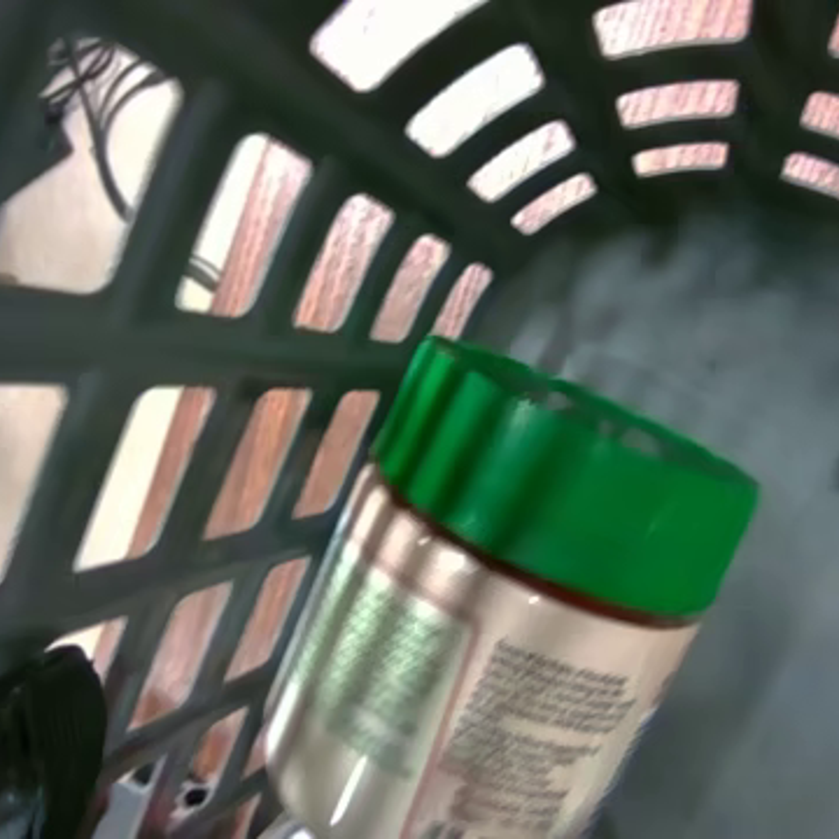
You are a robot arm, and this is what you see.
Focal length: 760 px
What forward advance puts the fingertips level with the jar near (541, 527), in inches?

About 0.7 inches.

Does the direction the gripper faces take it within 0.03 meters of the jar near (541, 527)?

Yes.

